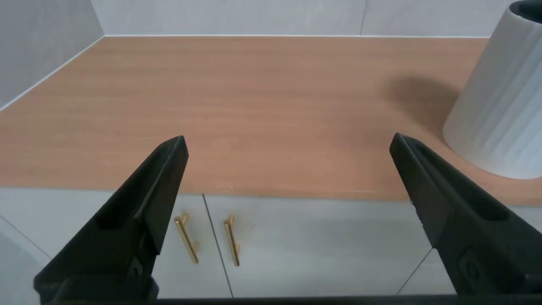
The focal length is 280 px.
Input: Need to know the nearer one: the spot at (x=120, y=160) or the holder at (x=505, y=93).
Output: the holder at (x=505, y=93)
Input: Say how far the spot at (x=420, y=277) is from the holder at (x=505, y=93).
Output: around 0.439 m
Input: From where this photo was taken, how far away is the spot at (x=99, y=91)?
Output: around 0.595 m
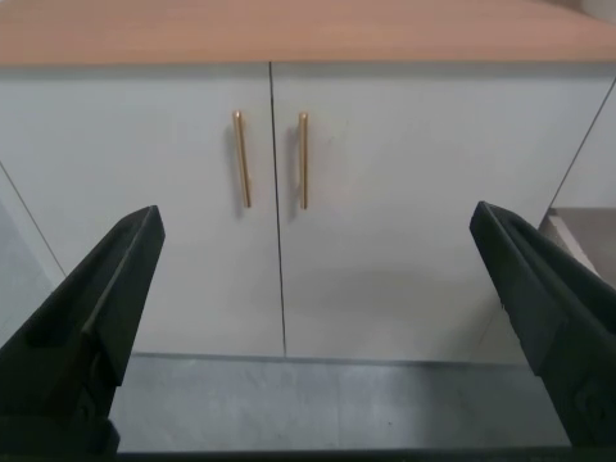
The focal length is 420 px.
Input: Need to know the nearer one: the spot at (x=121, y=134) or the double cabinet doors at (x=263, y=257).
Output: the spot at (x=121, y=134)
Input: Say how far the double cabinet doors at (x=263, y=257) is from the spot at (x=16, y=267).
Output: around 0.424 m
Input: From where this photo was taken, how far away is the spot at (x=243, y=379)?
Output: around 1.040 m
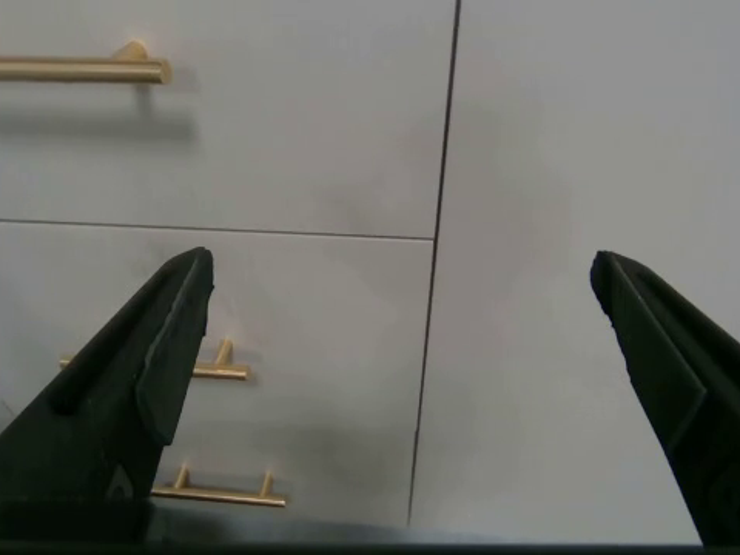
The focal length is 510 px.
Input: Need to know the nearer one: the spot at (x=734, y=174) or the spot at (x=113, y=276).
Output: the spot at (x=734, y=174)
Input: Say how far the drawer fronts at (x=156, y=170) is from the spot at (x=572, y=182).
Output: around 0.208 m
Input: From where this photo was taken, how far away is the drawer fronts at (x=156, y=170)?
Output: around 0.255 m
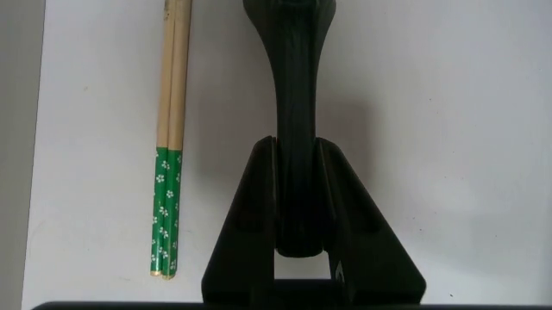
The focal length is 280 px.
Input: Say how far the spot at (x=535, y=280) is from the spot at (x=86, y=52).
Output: around 0.292 m
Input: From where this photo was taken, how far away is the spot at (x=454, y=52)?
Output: around 0.157 m
